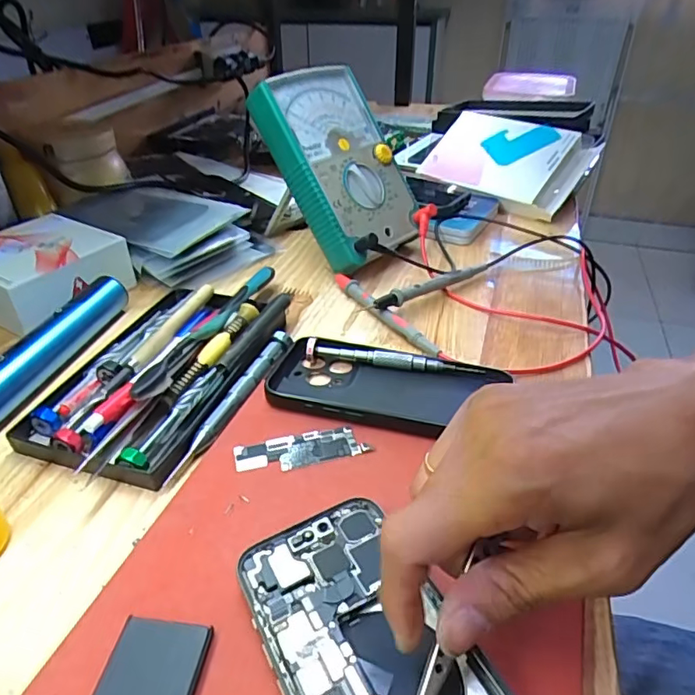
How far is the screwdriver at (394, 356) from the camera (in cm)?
36.0
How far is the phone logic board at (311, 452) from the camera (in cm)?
29.5
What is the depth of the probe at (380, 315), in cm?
41.2
